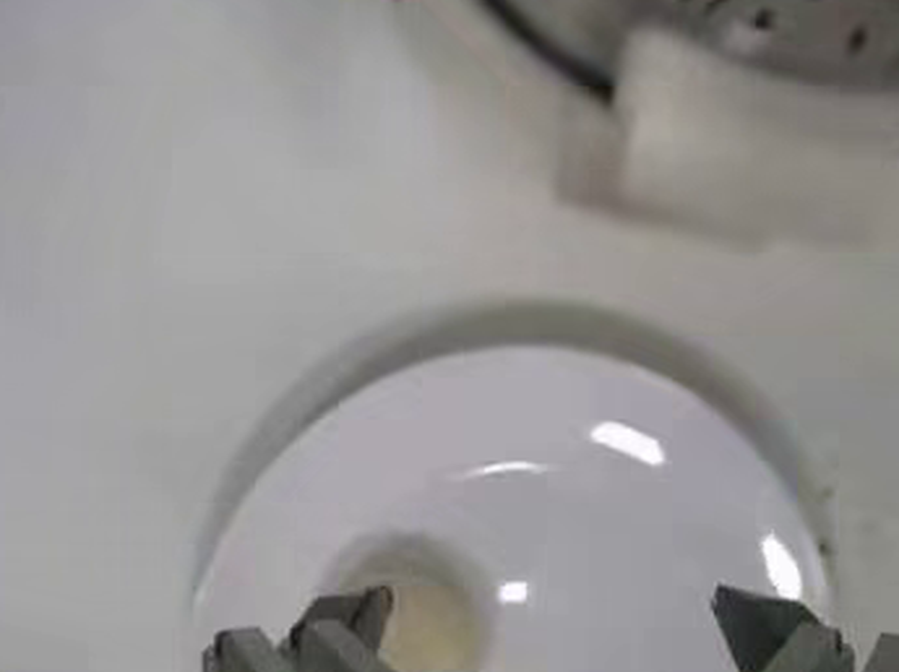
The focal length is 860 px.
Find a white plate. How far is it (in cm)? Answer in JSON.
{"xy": [532, 462], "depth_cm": 40.2}
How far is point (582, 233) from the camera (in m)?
0.416
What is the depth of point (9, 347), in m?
0.382
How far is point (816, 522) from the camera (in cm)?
43.4
